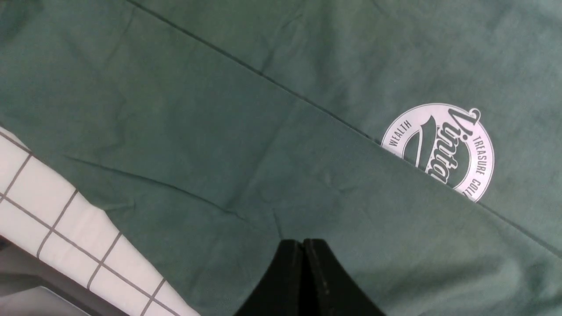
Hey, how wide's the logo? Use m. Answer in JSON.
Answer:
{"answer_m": 0.053}
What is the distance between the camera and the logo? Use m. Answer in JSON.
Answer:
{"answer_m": 0.295}
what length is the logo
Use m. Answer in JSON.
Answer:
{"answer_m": 0.075}
